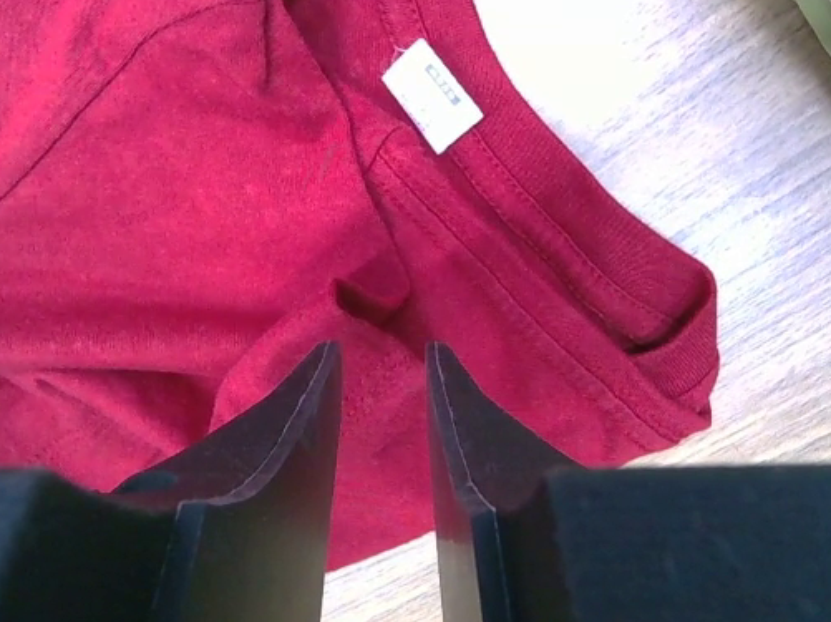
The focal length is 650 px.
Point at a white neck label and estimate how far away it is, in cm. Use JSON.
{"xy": [420, 80], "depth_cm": 17.3}
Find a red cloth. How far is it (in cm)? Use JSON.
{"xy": [155, 179], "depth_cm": 18.2}
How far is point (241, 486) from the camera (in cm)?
7.2
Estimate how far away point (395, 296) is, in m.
0.182
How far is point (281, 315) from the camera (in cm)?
18.7
